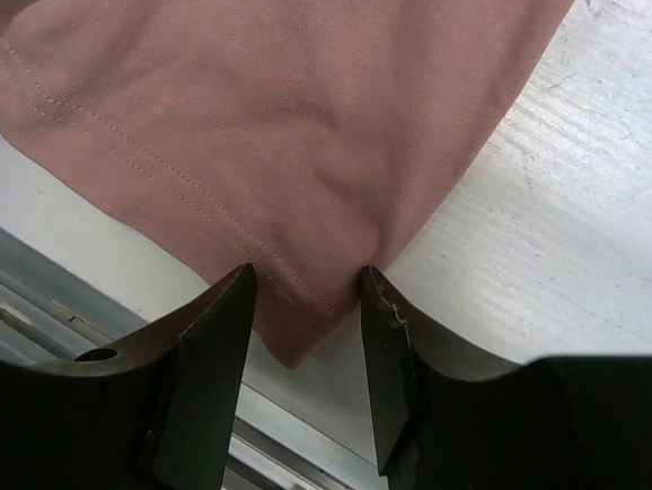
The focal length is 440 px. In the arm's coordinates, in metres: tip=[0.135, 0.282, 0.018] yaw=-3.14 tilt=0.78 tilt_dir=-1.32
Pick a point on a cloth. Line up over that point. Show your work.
Cloth: pixel (275, 110)
Where the gripper would land: (306, 278)
Gap right in the picture ≈ -0.010 m
Gap up in the picture ≈ 0.055 m
Picture right, in the arm's axes = (cos(yaw), sin(yaw)) = (cos(-3.14), sin(-3.14)) = (-1.000, -0.002)
Picture up, in the arm's axes = (-sin(yaw), cos(yaw)) = (0.002, -1.000)
Move = gap right × picture right + gap up × picture up = -0.010 × (-1.000, -0.002) + 0.055 × (0.002, -1.000) = (0.010, -0.055) m
New position = tip + move = (0.135, 0.282) + (0.010, -0.055) = (0.145, 0.227) m
Length of the move = √(0.010² + (-0.055)²) = 0.056 m
Lined up to begin with (within 0.02 m)? 0.056 ≥ 0.02, so no
